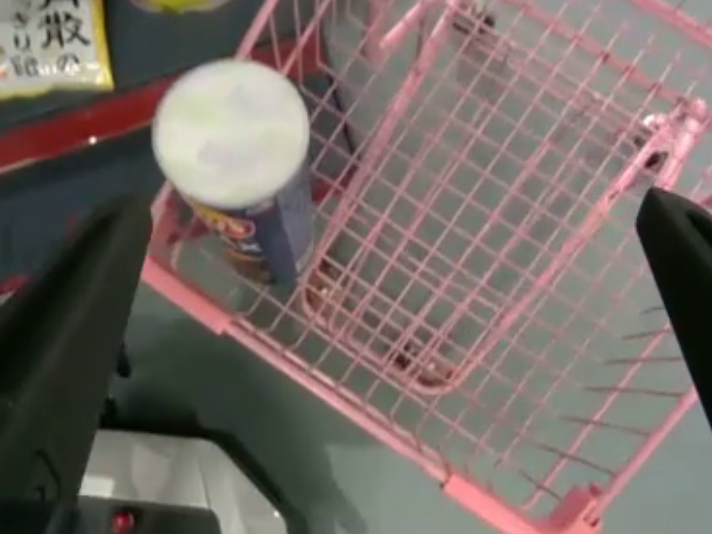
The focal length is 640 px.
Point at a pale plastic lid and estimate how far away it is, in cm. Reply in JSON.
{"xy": [231, 132], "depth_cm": 26.9}
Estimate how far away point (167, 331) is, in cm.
106.7
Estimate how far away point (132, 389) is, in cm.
106.8
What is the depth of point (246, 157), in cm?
26.8
